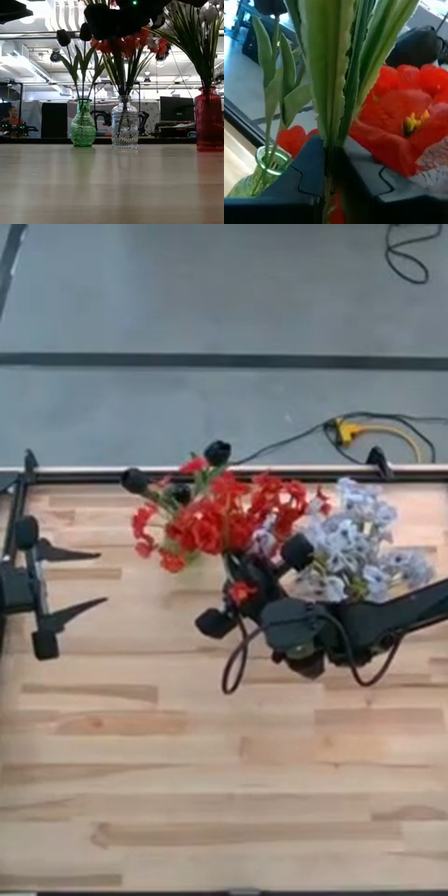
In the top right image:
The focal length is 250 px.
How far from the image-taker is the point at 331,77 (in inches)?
3.28

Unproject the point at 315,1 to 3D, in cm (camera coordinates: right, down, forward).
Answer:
(-0.6, -3.3, 7.3)

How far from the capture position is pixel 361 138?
0.398 feet

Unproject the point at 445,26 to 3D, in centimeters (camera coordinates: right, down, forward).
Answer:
(162.6, -128.6, 385.6)

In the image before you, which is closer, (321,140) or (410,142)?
(321,140)

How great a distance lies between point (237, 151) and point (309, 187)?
43.4 centimetres

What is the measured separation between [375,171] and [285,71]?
0.492 ft

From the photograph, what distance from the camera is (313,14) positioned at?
2.94 inches

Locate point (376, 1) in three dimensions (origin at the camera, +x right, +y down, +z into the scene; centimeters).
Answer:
(1.3, -3.7, 8.4)

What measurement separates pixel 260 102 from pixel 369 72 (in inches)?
96.40

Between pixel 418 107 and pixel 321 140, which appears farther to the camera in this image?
pixel 418 107

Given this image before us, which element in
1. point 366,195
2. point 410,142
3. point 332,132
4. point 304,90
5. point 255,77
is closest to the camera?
point 366,195

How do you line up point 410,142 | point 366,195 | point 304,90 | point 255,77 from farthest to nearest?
point 255,77
point 304,90
point 410,142
point 366,195

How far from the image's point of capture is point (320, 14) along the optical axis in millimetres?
75

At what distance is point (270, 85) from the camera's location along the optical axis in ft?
0.759

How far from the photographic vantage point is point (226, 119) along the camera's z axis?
1.687 feet

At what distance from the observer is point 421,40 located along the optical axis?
191 mm

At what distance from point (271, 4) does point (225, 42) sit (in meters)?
3.574

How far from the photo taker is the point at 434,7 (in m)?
3.943

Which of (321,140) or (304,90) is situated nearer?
(321,140)

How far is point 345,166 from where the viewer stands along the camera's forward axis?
0.275 ft

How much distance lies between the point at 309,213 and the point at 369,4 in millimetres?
70

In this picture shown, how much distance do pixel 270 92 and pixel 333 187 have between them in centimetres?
15.6
